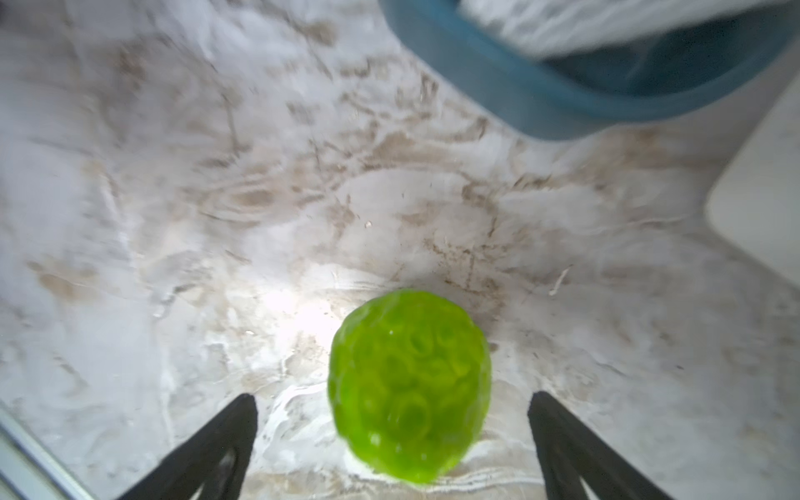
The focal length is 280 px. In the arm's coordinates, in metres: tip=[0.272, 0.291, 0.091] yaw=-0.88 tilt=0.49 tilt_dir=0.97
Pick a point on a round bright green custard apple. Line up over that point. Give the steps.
Round bright green custard apple: pixel (409, 377)
Spot straight below the gripper: (397, 404)
Gap right in the image ~ 0.004 m
Gap up in the image ~ 0.008 m
Image right, in the arm's axes = (cos(yaw), sin(yaw)) = (cos(-0.88), sin(-0.88)) = (0.637, -0.771)
Image up, in the arm's axes = (-sin(yaw), cos(yaw)) = (0.771, 0.637)
Move = gap right * image right + gap up * image up = 0.004 * (0.637, -0.771) + 0.008 * (0.771, 0.637) = (0.009, 0.002) m
New position = tip + move = (0.272, 0.291) + (0.009, 0.002) = (0.281, 0.293) m
Length of the move = sqrt(0.009**2 + 0.002**2) = 0.009 m
Already lined up (within 0.02 m)? 0.009 < 0.02, so yes
